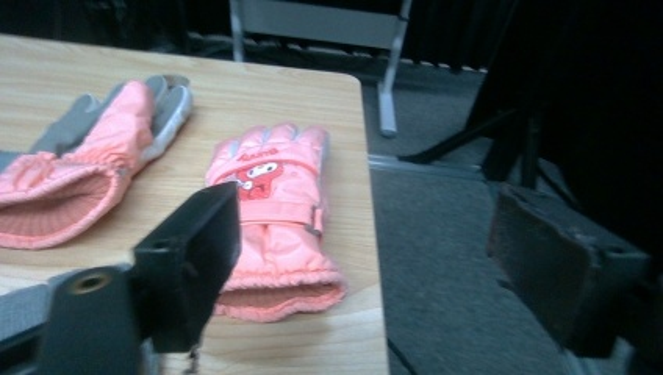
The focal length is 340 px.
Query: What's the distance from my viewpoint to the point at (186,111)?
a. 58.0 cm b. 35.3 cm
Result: b
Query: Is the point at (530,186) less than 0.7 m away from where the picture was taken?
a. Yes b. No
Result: b
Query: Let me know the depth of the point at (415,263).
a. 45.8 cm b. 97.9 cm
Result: b
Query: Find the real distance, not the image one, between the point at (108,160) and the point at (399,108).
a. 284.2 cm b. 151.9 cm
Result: b
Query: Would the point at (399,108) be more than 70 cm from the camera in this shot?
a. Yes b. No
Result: a
